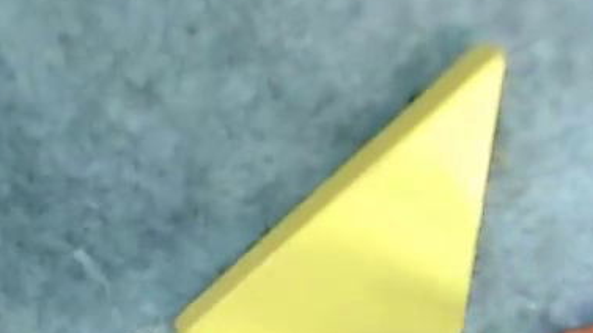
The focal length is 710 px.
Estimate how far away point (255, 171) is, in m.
0.121
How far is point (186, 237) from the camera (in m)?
0.127
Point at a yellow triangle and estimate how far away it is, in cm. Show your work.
Position in the image: (376, 324)
Opposite edges: (242, 257), (467, 293)
Span in the image = √((467 - 242)² + (293 - 257)²) = 228 px
Real span ≈ 3.9 cm
Depth = focal length · real span / span in the image = 710 · 3.9 / 228 = 12.1 cm
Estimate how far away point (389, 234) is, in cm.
11.8
